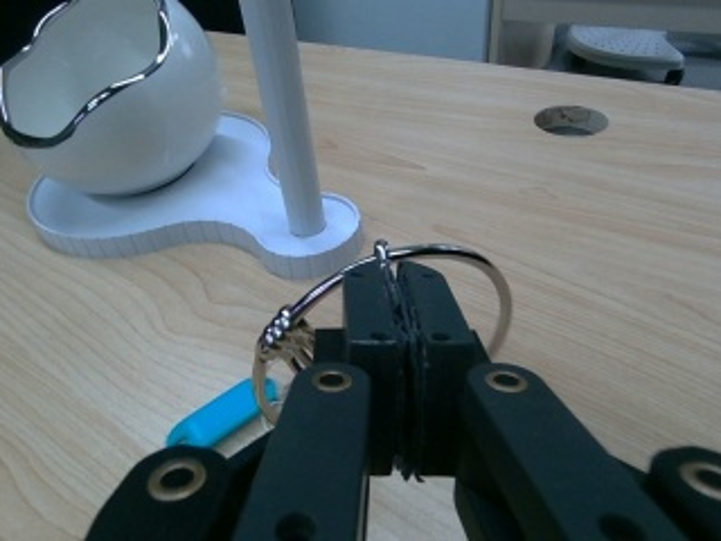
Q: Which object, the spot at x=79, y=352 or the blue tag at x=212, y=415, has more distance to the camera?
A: Looks like the spot at x=79, y=352.
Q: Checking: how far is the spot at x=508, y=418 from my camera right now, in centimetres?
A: About 6.3 cm.
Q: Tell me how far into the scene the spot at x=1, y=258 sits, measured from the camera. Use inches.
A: Roughly 11.7 in from the viewpoint.
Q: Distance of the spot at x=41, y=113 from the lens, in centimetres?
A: Its depth is about 30.5 cm.
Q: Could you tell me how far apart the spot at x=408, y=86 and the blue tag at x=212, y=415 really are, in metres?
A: About 0.342 m apart.
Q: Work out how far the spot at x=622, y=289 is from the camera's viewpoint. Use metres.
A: It's 0.229 m away.
